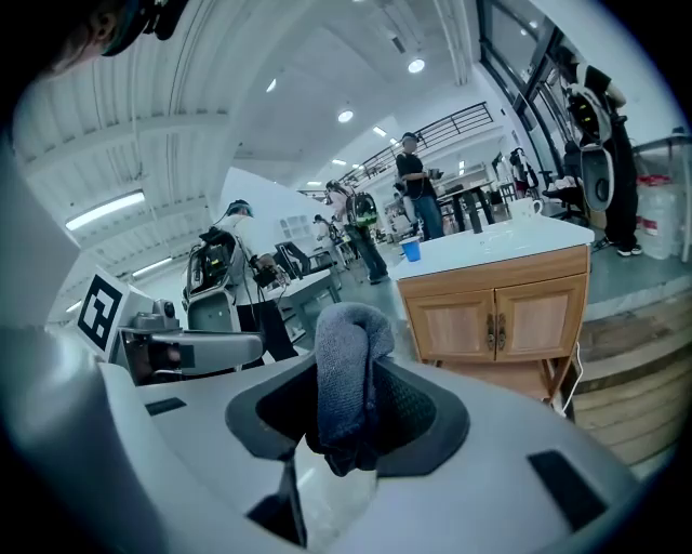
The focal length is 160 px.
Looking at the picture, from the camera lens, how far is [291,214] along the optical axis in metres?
4.153

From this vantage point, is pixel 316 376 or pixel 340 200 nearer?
pixel 316 376

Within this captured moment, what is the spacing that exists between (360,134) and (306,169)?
224.4cm

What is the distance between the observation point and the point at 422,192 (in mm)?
1913

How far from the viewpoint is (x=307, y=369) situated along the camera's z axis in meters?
0.077

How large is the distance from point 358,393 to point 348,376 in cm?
1.4

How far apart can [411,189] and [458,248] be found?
6.263 ft

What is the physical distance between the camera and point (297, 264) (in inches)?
104.80

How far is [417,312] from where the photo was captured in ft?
1.745

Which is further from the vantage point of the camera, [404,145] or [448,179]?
[448,179]

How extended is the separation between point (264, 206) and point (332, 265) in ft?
8.645

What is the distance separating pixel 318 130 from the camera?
4049 mm

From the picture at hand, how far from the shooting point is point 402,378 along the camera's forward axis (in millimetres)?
66

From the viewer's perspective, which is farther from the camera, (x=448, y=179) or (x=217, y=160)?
(x=448, y=179)

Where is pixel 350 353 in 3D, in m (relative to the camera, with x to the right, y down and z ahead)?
(0.002, 0.041, 0.083)

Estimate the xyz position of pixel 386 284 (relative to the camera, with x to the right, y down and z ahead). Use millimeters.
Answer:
(490, 88, 1992)

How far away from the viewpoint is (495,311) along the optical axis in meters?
0.367
